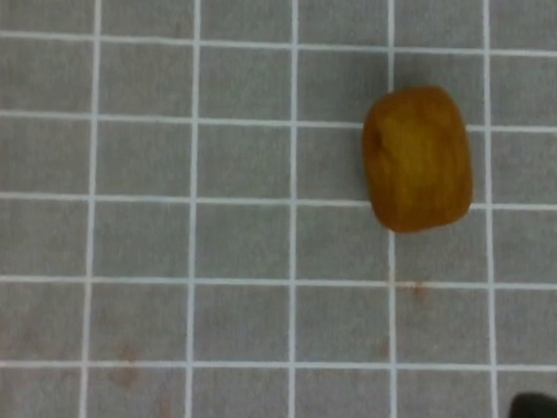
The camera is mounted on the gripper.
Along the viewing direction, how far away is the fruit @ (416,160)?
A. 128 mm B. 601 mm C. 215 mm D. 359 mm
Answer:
D
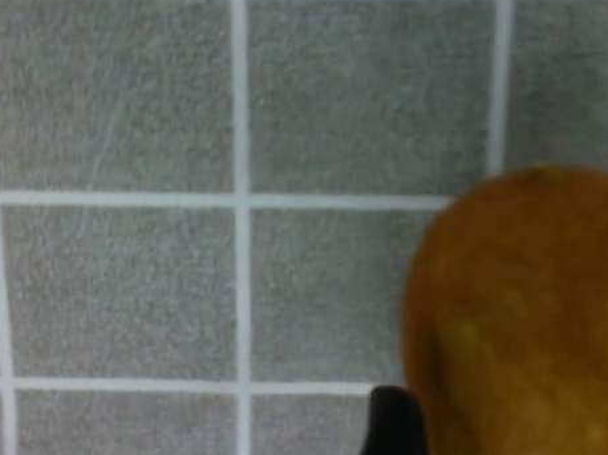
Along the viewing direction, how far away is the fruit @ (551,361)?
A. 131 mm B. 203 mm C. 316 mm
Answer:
A
